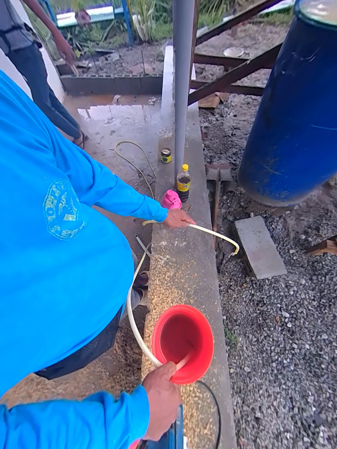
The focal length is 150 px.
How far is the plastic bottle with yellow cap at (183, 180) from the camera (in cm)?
87.4
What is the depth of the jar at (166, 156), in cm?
111.0
